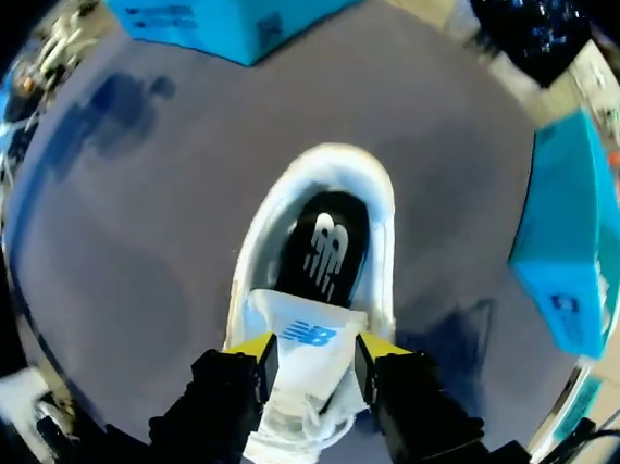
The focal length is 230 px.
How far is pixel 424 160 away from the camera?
0.221 meters

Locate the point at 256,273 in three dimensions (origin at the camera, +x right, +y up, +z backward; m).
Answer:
(-0.030, -0.023, -0.125)

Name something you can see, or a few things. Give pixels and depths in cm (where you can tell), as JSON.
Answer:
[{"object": "tongue", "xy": [305, 333], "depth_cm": 11.1}, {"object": "black insole", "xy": [324, 249]}]

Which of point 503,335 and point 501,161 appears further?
point 501,161

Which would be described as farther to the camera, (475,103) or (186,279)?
(475,103)

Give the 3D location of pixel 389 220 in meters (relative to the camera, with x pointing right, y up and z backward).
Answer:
(0.041, 0.007, -0.113)

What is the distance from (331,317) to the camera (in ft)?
0.368

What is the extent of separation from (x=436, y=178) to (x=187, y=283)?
28.0 centimetres

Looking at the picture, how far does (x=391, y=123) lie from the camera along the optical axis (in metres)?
0.222

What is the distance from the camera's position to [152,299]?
0.192m

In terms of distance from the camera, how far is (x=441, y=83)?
23.5 cm

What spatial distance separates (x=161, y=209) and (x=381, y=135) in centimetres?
24.1

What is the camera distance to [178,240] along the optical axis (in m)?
0.200

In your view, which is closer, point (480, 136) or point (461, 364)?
point (461, 364)

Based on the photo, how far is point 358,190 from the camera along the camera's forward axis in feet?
0.335

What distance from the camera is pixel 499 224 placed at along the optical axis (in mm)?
222

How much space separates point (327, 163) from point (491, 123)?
329mm

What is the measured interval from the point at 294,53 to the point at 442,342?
390 mm
